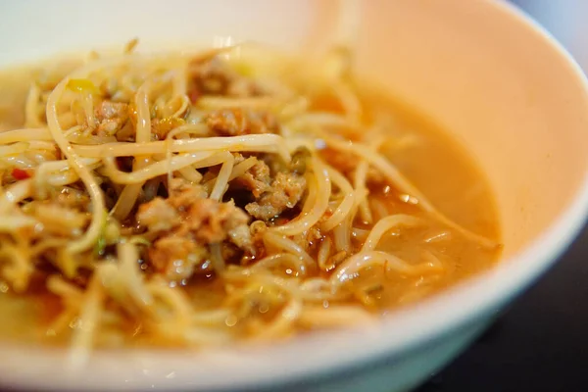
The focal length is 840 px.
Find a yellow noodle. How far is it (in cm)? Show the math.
Location: (189, 146)
Opposite edges: (75, 150), (285, 144)
Apparent span = sqrt((285 - 75)**2 + (150 - 144)**2) = 210 px
Physical span ~ 5.6 cm
Depth = focal length * physical span / apparent span = 840 * 5.6 / 210 = 22.4 cm
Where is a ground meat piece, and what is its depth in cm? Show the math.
Location: (190, 228)
Opposite edges: (139, 224), (247, 221)
Apparent span = sqrt((247 - 139)**2 + (224 - 221)**2) = 108 px
Physical span ~ 2.7 cm
Depth = focal length * physical span / apparent span = 840 * 2.7 / 108 = 21.0 cm
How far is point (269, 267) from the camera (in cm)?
21.7
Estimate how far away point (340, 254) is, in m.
0.224
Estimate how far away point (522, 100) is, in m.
0.248
